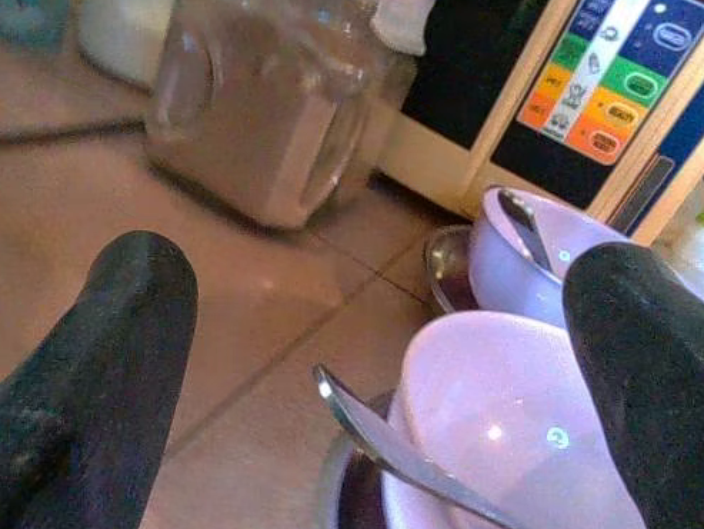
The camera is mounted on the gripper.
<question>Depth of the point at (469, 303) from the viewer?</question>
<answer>around 291 mm</answer>
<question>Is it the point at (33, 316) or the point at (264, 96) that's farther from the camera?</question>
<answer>the point at (264, 96)</answer>
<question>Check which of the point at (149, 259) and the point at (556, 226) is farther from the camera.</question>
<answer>the point at (556, 226)</answer>
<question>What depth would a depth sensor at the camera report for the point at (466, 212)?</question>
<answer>around 403 mm</answer>
